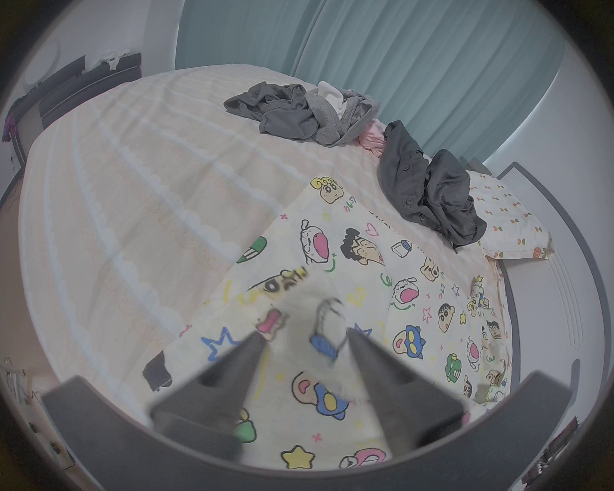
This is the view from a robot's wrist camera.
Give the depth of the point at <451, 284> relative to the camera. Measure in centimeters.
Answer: Around 22.5 centimeters
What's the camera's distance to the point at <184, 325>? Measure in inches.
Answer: Around 4.0 inches
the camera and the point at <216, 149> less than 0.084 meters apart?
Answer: Nope
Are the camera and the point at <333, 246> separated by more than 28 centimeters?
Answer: Nope
